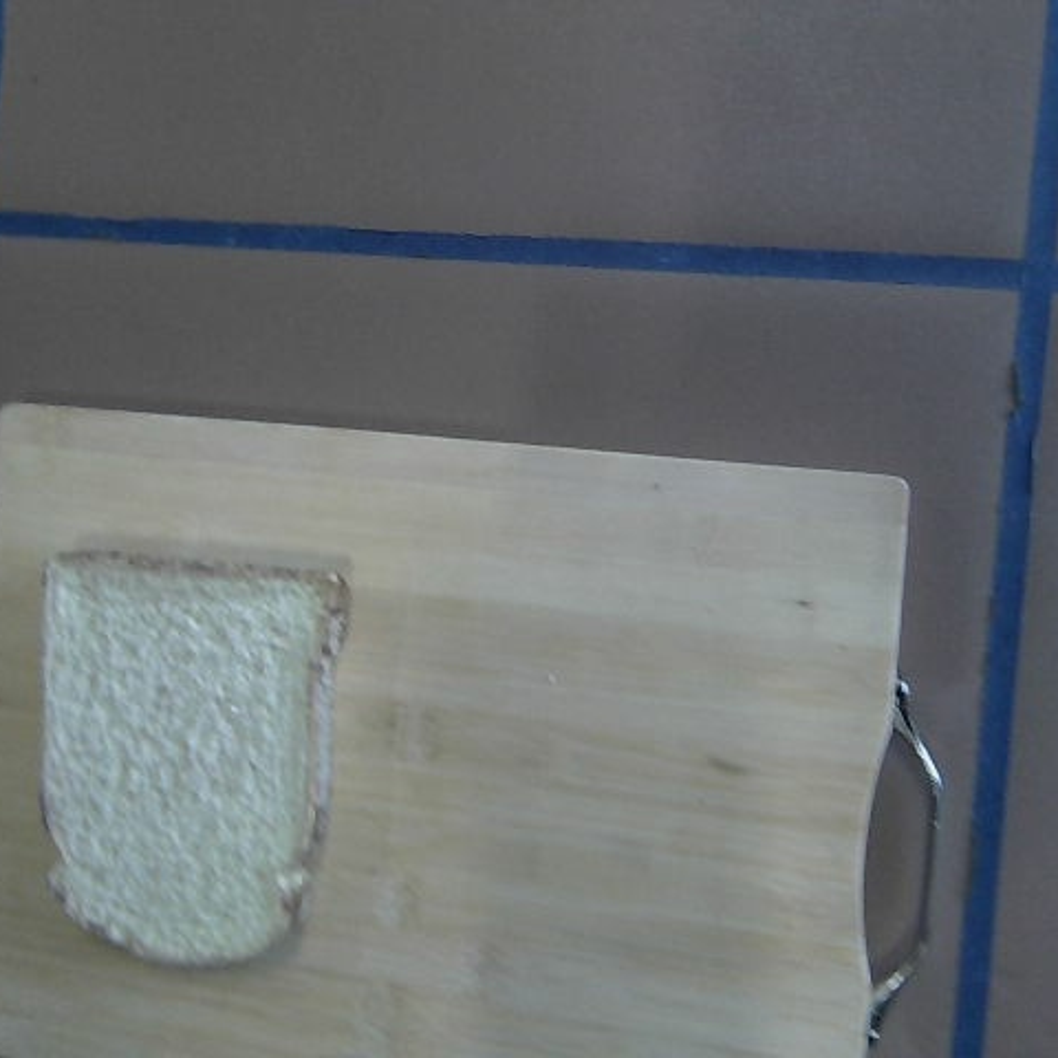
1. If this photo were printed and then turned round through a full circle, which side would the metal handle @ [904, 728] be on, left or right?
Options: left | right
right
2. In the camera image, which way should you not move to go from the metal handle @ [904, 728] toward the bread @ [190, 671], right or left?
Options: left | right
right
